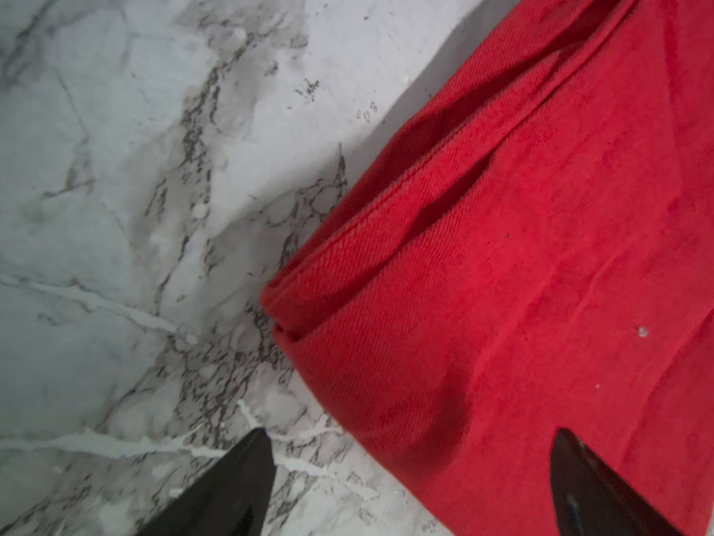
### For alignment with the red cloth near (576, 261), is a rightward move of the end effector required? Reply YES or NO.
YES

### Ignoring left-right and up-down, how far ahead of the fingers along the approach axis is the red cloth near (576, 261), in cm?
7.3 centimetres.

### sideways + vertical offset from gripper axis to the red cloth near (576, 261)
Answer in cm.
8.1 centimetres to the right and 2.1 centimetres up.

